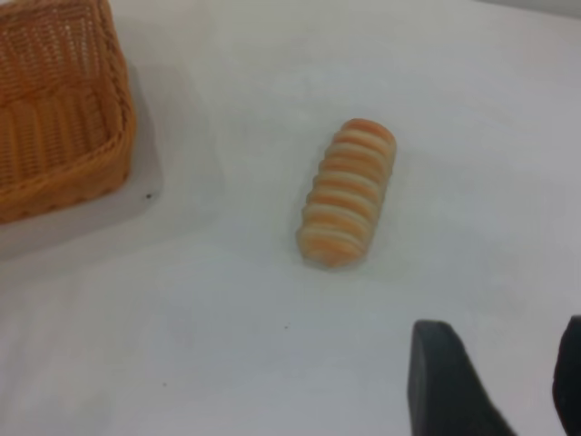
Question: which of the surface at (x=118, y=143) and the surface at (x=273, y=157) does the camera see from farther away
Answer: Ranking the surface at (x=118, y=143) and the surface at (x=273, y=157) by depth, the farther comes out as the surface at (x=273, y=157).

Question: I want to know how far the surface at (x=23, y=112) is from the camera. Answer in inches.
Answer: The camera is separated from the surface at (x=23, y=112) by 21.5 inches.

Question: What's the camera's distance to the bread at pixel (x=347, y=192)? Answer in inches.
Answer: Along the camera's viewing axis, the bread at pixel (x=347, y=192) is 18.4 inches out.

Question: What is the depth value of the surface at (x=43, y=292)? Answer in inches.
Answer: The surface at (x=43, y=292) has a depth from the camera of 18.5 inches.

